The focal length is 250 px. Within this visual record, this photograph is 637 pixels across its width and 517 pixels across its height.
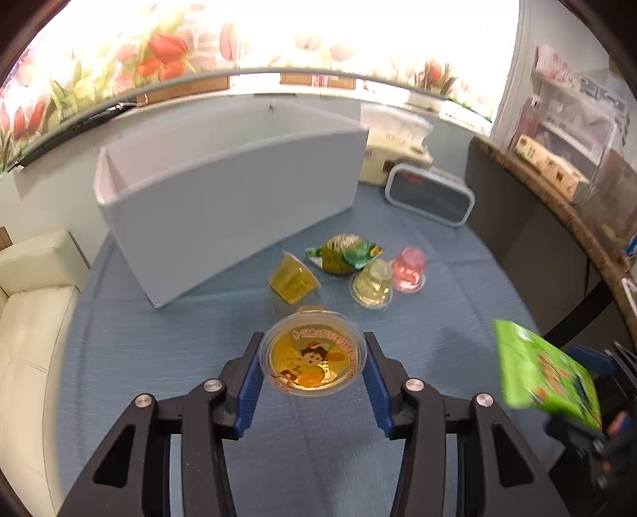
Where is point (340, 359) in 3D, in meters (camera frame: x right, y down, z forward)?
(0.011, 0.037, 0.103)

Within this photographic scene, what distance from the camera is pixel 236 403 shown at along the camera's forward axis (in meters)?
0.073

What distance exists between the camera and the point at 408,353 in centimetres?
20.1

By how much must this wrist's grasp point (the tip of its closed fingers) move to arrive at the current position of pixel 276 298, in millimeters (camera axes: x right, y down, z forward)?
(-36, -13, 96)

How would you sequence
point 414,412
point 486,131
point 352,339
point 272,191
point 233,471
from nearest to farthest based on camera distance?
point 414,412, point 352,339, point 233,471, point 272,191, point 486,131

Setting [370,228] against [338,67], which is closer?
[370,228]

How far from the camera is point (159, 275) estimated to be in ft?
0.592

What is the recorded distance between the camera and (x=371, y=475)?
0.428ft

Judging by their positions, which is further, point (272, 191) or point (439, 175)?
point (439, 175)

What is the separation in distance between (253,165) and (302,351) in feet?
0.511

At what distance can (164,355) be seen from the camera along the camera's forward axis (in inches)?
6.83

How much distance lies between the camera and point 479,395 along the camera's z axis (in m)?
0.065

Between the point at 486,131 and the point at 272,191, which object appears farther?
the point at 486,131

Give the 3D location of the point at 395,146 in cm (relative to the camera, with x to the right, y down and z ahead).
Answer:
(13.0, -21.0, 34.5)

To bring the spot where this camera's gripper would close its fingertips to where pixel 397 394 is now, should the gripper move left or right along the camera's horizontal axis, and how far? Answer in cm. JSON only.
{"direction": "right", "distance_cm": 2.9}

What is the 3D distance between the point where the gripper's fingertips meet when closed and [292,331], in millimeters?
36

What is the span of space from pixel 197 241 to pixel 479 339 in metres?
0.296

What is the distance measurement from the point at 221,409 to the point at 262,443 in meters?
0.101

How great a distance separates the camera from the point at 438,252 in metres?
0.297

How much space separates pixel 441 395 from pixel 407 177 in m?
0.324

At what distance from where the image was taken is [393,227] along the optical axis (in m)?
0.320

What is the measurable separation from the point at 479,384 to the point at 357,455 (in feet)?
0.444

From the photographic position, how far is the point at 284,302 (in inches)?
8.85

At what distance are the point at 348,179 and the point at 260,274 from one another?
16.3 centimetres

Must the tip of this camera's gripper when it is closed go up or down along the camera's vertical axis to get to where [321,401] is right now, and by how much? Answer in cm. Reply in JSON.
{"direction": "down", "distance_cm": 6.1}

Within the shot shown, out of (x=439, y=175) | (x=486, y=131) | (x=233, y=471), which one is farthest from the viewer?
(x=486, y=131)

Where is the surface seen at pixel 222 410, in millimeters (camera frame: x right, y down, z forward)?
(-32, 47, 72)
